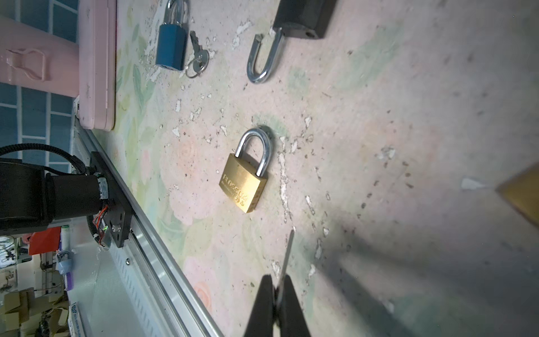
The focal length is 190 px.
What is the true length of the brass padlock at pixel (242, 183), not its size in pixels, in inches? 2.0
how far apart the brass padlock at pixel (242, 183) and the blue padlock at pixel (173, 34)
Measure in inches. 6.1
